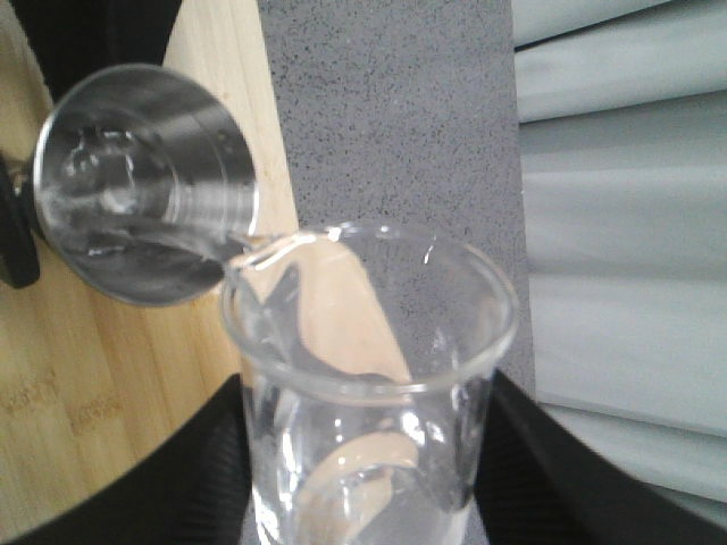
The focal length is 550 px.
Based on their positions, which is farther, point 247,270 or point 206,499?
point 247,270

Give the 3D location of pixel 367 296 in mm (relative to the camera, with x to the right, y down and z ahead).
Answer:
(0, 8, 120)

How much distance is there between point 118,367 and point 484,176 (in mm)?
354

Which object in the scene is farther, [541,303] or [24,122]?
[541,303]

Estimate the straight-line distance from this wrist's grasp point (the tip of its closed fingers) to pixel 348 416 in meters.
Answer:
0.012

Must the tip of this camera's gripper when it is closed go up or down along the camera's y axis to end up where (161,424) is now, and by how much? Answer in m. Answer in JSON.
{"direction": "down", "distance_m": 0.043}

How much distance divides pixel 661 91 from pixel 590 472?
460 mm

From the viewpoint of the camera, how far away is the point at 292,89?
0.325 m

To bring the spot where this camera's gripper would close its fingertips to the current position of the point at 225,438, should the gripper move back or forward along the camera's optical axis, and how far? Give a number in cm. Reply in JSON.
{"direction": "back", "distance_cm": 2.8}

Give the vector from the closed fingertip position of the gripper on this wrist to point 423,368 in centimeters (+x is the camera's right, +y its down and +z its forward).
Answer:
(1.5, -0.2, 3.7)

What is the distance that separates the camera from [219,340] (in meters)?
0.278

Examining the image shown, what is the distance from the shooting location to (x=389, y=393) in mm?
100

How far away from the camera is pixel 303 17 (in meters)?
0.329

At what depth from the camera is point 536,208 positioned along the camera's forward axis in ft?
1.808

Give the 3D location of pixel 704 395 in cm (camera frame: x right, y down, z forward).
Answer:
(29.4, 11.8, 49.0)

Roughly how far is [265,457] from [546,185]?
485mm

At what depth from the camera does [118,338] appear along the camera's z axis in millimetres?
239

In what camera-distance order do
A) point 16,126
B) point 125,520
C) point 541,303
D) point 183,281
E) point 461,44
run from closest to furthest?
point 125,520 → point 183,281 → point 16,126 → point 461,44 → point 541,303

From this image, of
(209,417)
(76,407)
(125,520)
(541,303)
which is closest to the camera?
(125,520)

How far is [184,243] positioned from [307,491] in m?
0.060

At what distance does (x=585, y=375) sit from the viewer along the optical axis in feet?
1.839

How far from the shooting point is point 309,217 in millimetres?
340

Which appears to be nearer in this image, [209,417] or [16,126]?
[209,417]

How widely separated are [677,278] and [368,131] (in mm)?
320

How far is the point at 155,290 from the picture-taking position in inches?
4.54

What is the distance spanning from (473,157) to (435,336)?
33.4 cm

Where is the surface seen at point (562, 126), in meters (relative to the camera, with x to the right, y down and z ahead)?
(0.185, -0.127, 0.530)
